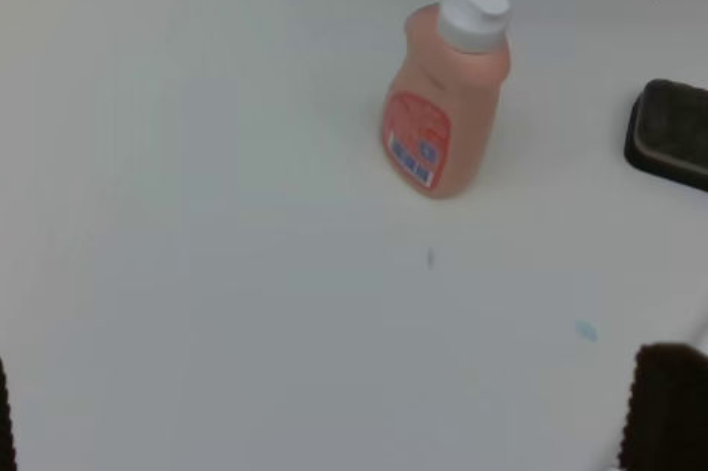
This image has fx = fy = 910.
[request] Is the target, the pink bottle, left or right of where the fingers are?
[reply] Right.
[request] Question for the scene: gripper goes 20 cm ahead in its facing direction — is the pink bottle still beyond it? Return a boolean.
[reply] True
